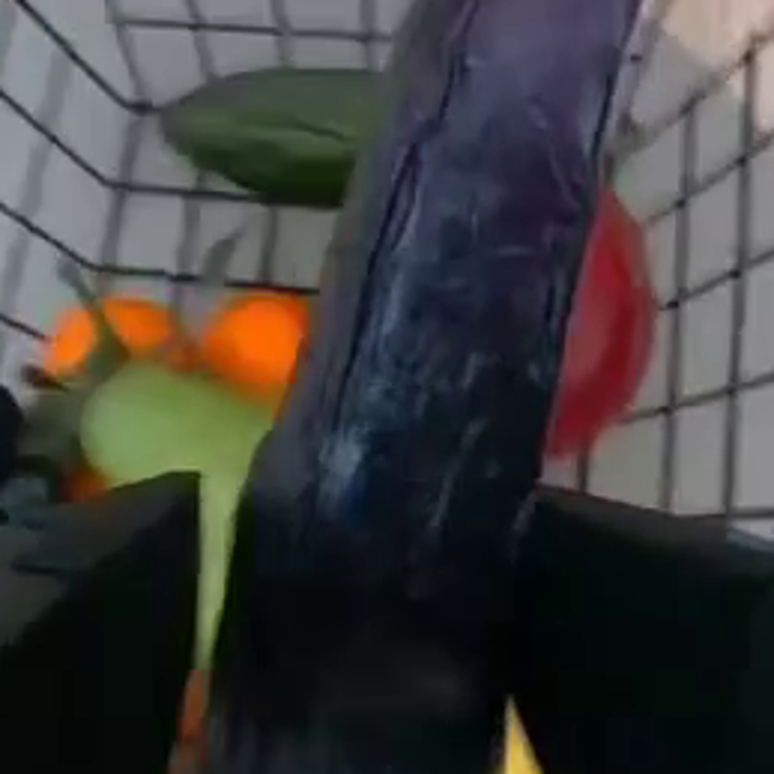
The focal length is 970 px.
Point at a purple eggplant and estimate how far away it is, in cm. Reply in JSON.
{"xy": [470, 198], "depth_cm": 8.9}
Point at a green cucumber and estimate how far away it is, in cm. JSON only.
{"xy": [294, 124], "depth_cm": 30.2}
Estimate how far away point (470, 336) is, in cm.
8.9
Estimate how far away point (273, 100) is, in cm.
30.7
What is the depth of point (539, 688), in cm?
9.0
